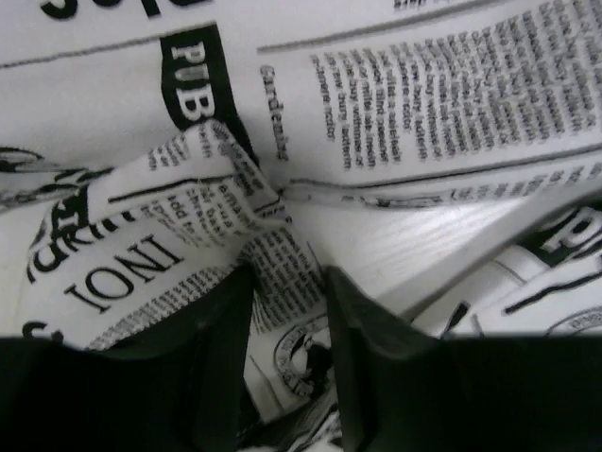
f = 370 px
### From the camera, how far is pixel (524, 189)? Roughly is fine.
Around 5 in.

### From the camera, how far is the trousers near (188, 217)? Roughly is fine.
Around 5 in.

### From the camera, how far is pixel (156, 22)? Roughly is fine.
Around 4 in.

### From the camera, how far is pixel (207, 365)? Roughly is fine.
Around 3 in.

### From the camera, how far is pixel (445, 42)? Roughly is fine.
Around 4 in.

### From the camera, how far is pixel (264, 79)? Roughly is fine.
Around 4 in.

